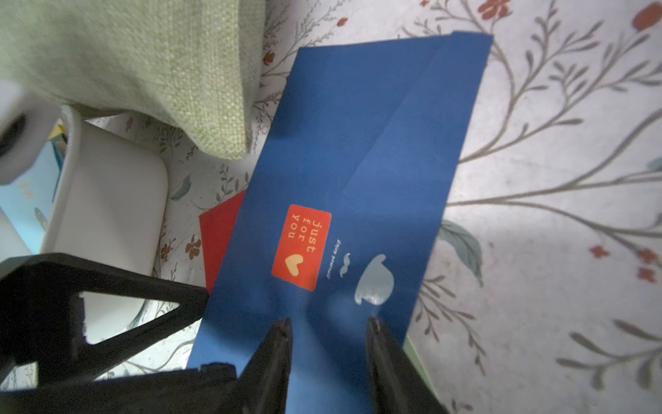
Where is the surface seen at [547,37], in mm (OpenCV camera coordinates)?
(87, -61, 91)

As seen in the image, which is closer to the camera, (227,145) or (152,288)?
(227,145)

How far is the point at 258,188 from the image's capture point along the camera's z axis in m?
0.148

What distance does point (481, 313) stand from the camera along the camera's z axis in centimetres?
8.5

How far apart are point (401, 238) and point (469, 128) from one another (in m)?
0.053

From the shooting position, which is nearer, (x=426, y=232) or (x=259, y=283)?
(x=426, y=232)

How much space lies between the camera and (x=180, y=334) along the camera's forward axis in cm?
16.0

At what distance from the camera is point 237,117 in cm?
9.9

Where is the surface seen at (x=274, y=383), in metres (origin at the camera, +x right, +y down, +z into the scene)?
(-0.018, 0.056, 0.076)

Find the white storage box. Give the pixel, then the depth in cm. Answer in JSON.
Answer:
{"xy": [114, 200], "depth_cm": 15.4}

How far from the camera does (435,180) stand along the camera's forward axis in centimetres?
10.1

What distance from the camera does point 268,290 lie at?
13.0 centimetres

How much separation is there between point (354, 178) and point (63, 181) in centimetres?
16.3

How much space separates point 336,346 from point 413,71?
0.128 m

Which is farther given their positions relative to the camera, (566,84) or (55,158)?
(55,158)

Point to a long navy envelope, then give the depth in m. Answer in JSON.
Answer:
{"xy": [358, 143], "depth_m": 0.121}

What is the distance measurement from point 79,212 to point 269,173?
113 mm

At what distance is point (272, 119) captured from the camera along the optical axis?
0.512 ft

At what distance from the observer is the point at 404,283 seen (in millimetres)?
99
